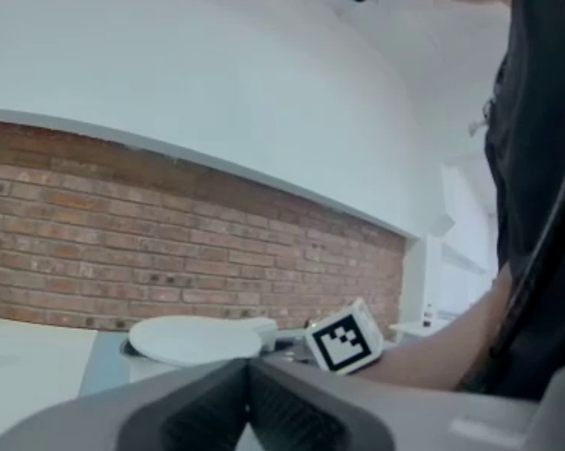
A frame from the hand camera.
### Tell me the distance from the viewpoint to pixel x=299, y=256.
1.14 m

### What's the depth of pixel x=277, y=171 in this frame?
0.95 m

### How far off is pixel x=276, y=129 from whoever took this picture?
0.97 m

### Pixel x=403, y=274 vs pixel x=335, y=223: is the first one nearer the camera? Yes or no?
no

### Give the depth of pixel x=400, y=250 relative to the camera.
1.87 m

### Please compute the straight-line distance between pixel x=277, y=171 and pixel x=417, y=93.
2.06 m

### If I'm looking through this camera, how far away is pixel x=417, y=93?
2.04 m

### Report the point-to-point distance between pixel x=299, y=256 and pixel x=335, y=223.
0.34 m

